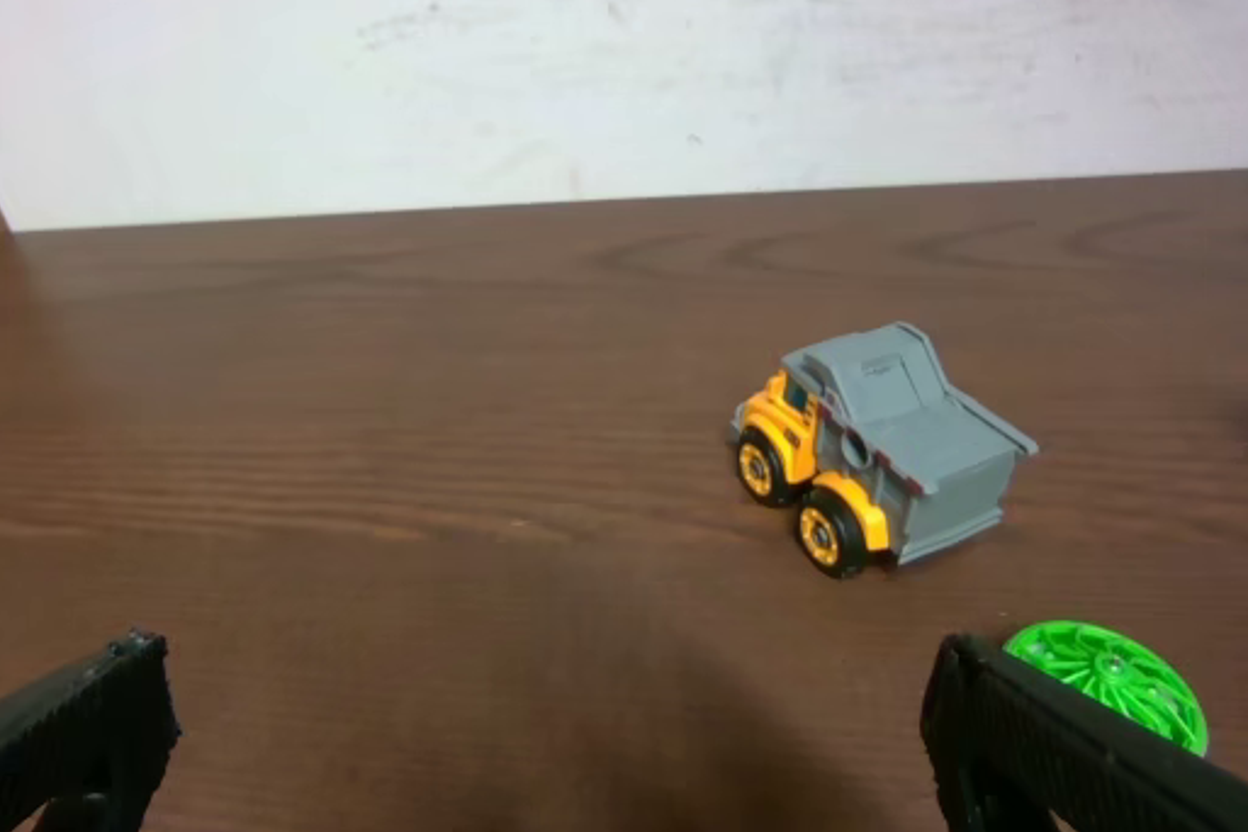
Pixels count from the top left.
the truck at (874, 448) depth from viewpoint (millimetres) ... 266
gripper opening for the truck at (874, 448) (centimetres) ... 8.8
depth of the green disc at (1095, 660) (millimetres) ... 232
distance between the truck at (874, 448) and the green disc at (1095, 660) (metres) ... 0.087
